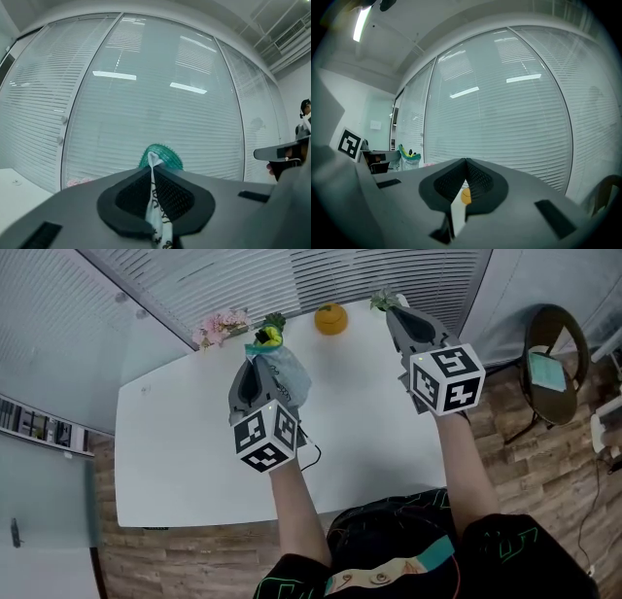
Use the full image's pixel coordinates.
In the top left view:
Tell me whether point 233,158 is closer to the camera than point 120,169. True or false? Answer: False
please estimate depth for point 71,70 Answer: About 40.7 centimeters
Estimate depth: point 66,131. Answer: About 34.9 centimeters
Work out which of point 121,138 and point 162,58 is closer to the camera. Answer: Point 121,138
Does the gap between the lens and point 100,37 exceed 110 centimeters? True or false? Answer: False
Please determine how far apart point 121,138 and point 233,158 are. Answer: About 67.5 centimeters
